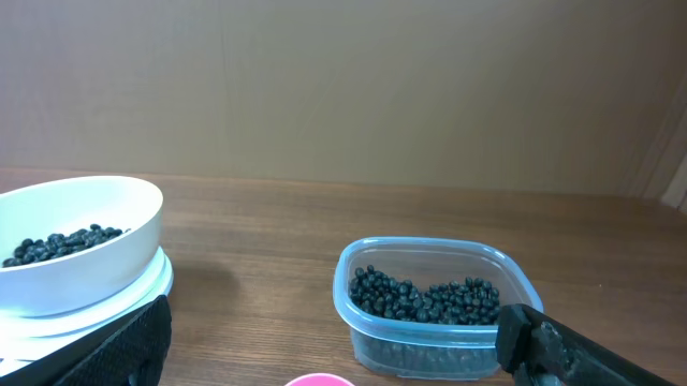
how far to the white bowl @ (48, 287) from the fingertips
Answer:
269 millimeters away.
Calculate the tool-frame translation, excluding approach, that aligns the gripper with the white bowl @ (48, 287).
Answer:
It's 215 millimeters left and 98 millimeters down.
